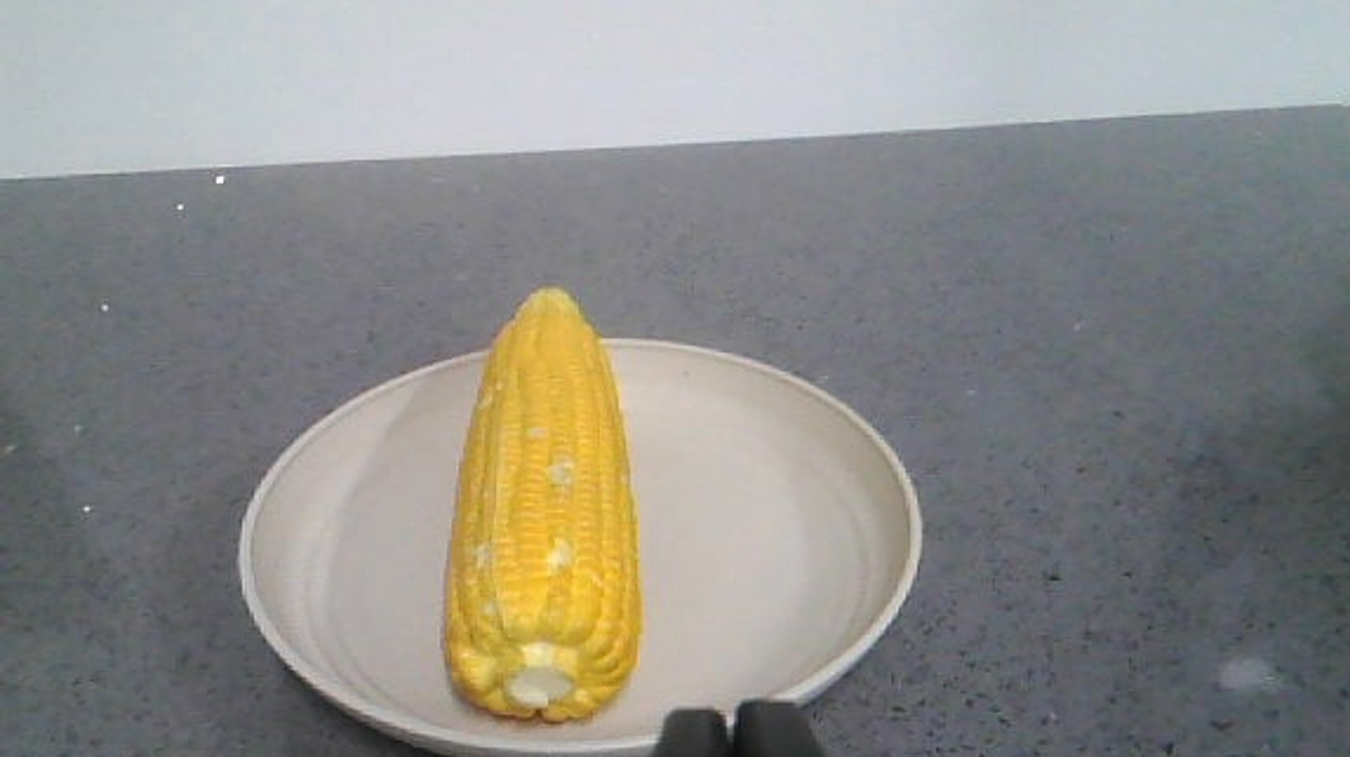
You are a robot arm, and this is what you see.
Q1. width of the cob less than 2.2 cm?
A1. No.

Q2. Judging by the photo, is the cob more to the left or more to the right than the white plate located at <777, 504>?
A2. Left.

